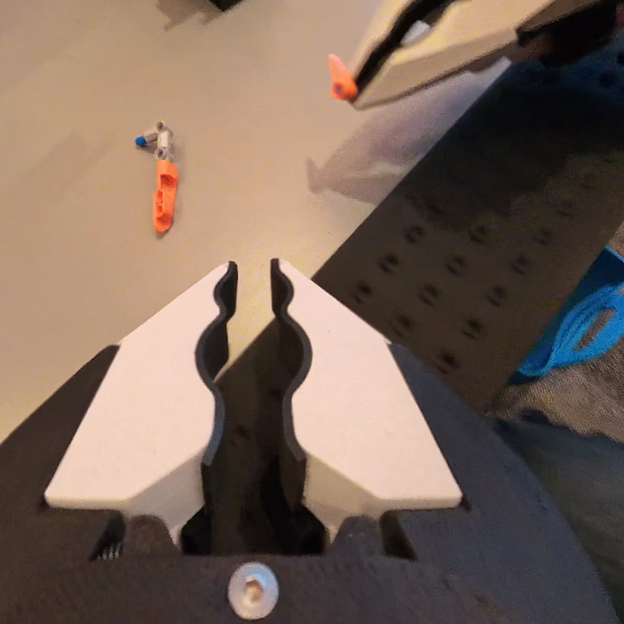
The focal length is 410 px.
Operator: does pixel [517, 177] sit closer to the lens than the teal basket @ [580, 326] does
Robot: yes
